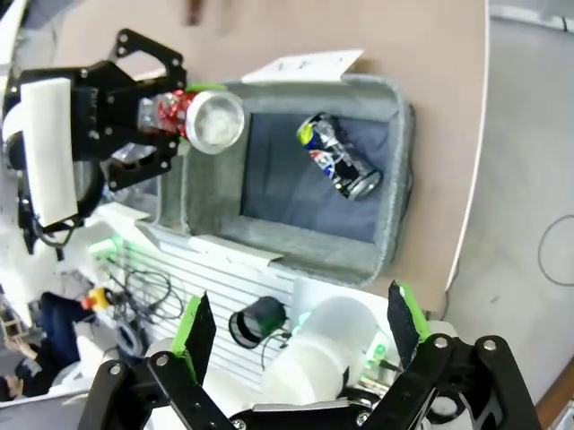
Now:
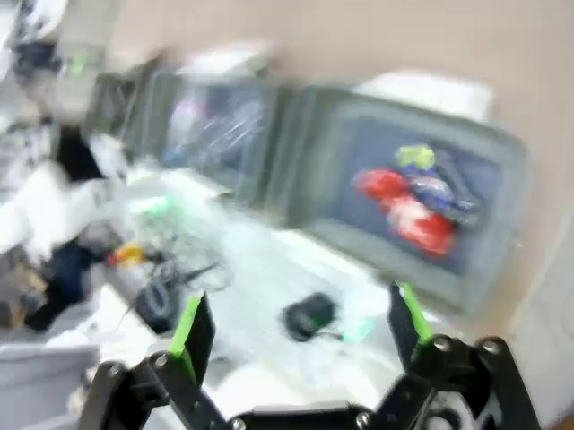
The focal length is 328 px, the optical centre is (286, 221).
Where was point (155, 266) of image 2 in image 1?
[117, 308]
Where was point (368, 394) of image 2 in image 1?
[306, 384]
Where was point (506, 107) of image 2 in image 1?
[384, 63]
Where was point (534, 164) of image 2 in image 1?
[427, 109]
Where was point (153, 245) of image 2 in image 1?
[111, 289]
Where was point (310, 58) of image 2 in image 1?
[197, 73]
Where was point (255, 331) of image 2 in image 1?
[218, 351]
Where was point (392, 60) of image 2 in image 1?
[267, 52]
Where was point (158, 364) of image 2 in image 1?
on the gripper
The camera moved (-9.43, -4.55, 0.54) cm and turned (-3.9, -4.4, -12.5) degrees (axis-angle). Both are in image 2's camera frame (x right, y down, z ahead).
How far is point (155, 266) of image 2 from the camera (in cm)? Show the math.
Match in image 1: (117, 308)
Lens distortion: too large to triangulate
Depth by eye ~ 98.1 cm
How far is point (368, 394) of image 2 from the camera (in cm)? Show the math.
Match in image 1: (306, 384)
Lens distortion: too large to triangulate
Depth by eye ~ 37.8 cm
